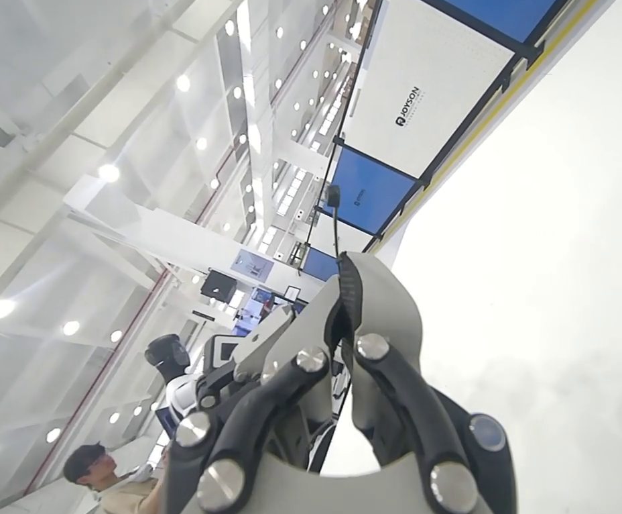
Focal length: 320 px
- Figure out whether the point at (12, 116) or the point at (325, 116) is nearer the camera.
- The point at (12, 116)
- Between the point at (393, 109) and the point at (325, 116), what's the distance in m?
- 5.07 metres
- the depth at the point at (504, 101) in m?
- 1.99 metres
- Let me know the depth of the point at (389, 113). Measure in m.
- 2.68 metres
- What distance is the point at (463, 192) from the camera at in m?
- 0.45 metres
